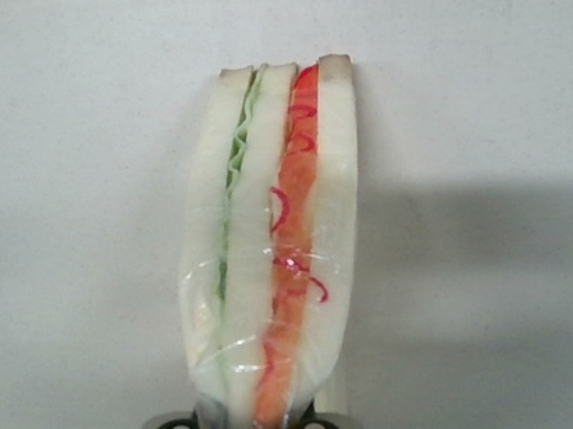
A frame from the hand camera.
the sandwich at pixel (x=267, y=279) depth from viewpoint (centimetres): 14.4
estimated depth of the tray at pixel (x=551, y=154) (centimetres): 18.6
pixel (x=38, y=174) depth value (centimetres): 21.4
